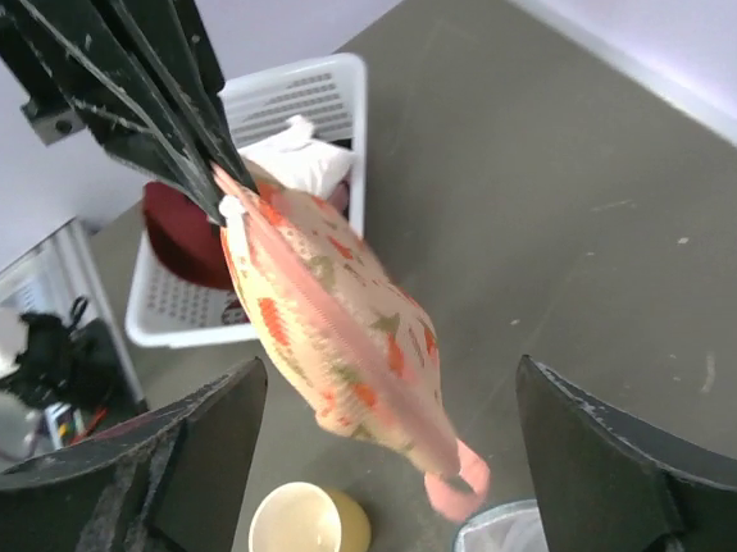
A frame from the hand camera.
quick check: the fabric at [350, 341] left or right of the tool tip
Left.
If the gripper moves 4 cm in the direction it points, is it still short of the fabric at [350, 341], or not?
Nope.
